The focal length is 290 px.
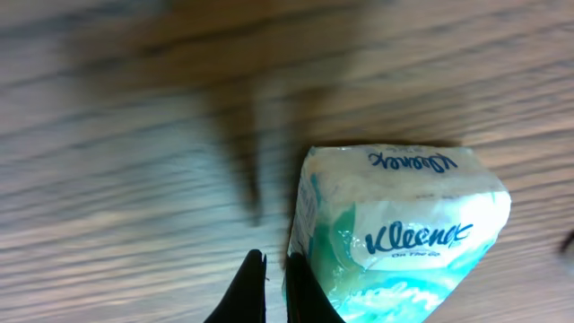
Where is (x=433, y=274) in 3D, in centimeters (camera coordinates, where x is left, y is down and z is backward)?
(-4.3, 3.3, -8.3)

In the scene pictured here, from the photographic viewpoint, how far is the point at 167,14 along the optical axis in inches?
2.26

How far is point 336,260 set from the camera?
0.076m

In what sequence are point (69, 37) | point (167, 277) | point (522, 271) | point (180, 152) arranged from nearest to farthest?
point (69, 37) < point (180, 152) < point (167, 277) < point (522, 271)

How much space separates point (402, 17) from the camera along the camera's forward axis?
64mm

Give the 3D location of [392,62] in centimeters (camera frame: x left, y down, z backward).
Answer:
(-2.7, -2.4, -7.1)

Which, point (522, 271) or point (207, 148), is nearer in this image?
point (207, 148)

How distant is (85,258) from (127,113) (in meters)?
0.065

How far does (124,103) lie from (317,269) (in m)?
0.065

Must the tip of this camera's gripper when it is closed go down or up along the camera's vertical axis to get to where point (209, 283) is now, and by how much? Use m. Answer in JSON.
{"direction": "down", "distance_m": 0.017}

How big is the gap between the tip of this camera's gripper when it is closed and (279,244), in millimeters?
18

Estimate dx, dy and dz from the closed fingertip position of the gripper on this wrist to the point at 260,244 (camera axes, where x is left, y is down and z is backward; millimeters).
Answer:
(9, -3, -16)

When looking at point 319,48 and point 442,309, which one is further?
point 442,309

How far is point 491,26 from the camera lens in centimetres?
6.9

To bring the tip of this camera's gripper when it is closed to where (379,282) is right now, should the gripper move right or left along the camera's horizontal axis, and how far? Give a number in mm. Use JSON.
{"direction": "right", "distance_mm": 27}

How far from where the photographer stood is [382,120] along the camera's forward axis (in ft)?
0.268

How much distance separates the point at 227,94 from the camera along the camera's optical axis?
2.76 inches

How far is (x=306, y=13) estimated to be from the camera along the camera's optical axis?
0.061 m

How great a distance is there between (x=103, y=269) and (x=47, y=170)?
0.049 metres

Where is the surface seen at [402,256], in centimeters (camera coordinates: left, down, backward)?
(-3.1, 2.5, -7.6)

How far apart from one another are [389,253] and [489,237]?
0.032 m

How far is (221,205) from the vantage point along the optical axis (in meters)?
0.095

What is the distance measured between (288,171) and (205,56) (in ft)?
0.134

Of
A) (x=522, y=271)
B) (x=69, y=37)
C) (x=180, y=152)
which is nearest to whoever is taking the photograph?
(x=69, y=37)

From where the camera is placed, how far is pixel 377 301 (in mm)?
86

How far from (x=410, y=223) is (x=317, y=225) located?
0.075 ft
